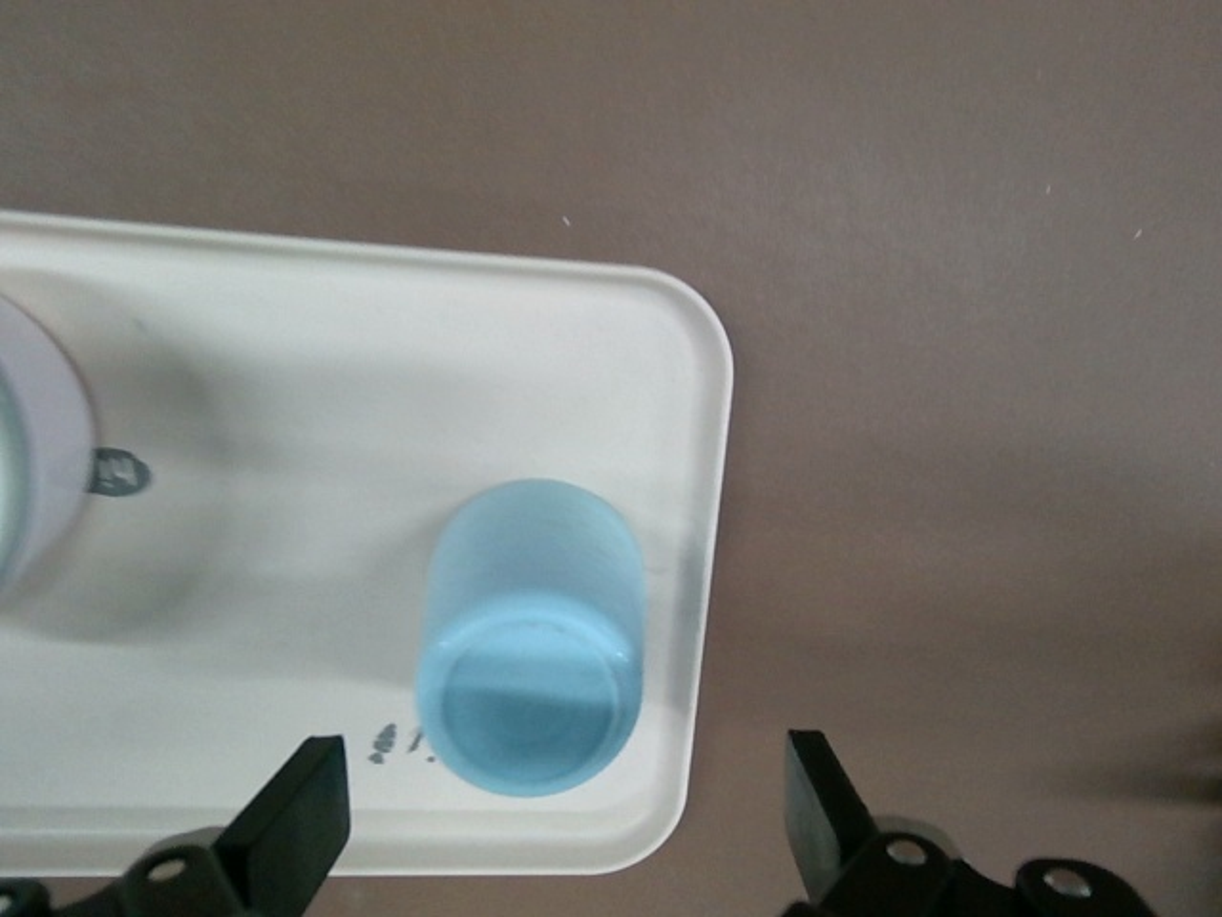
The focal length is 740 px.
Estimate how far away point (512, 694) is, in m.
0.17
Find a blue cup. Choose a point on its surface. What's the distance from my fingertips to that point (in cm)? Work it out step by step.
Where the fingertips would meet: pixel (570, 746), depth ≈ 16.4 cm
Blue cup: pixel (529, 660), depth ≈ 17.3 cm
Ahead = object depth - fingertip depth = 17.3 - 16.4 = 0.9 cm
Right of the fingertips ≈ -1.0 cm
Down from the fingertips ≈ -1.7 cm
Distance = √(ahead² + right² + down²) = √(0.9² + (-1.0)² + (-1.7)²) = 2.2 cm
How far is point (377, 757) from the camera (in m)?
0.27
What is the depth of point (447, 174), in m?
0.23
